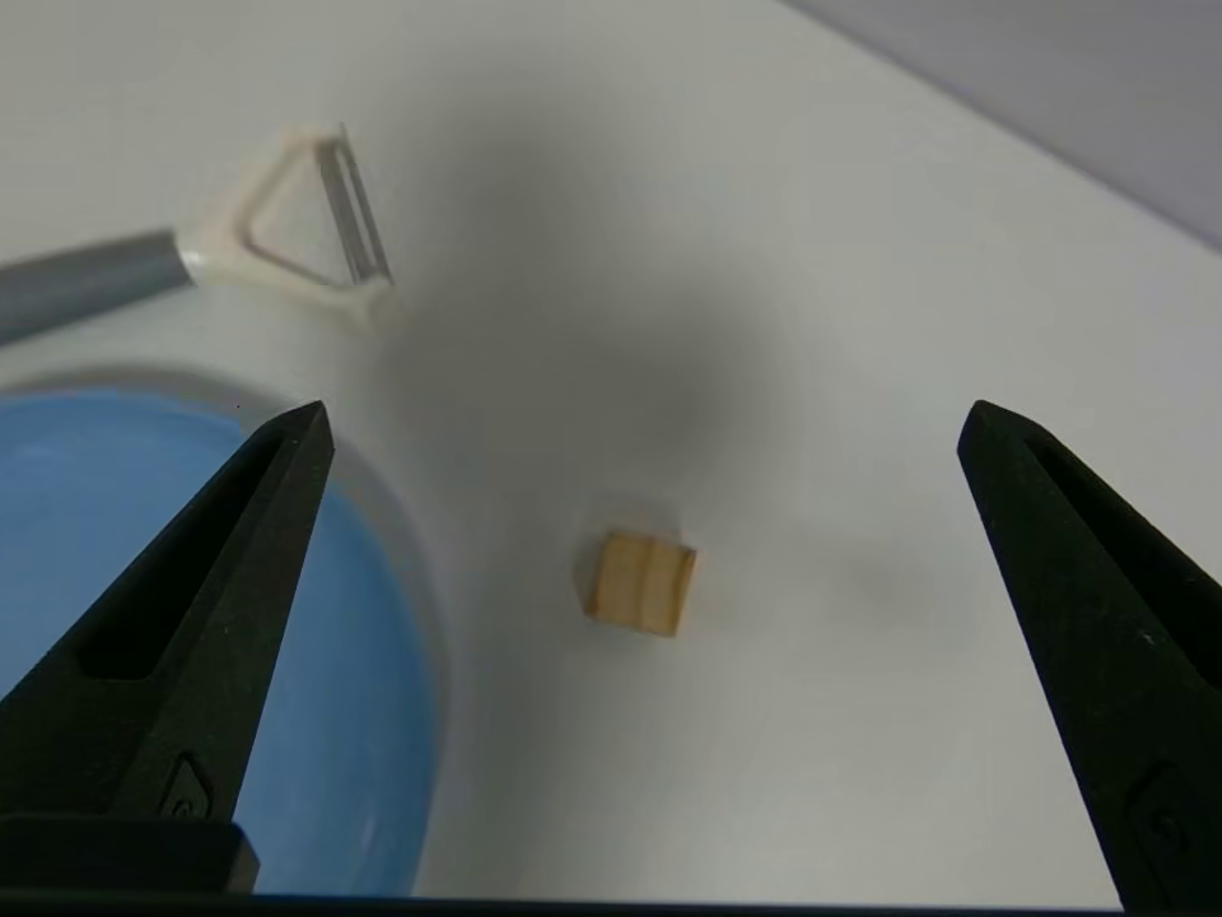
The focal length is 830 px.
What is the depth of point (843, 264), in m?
0.277
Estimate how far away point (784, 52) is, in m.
0.293
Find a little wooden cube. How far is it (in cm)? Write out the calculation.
Position in the image: (642, 583)
Opposite edges: (629, 628), (652, 535)
Size in the image = √((652 − 629)² + (628 − 535)²) = 96 px
Actual size ≈ 2.6 cm
Depth = focal length × actual size / size in the image = 830 × 2.6 / 96 = 22.5 cm
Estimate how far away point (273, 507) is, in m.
0.097
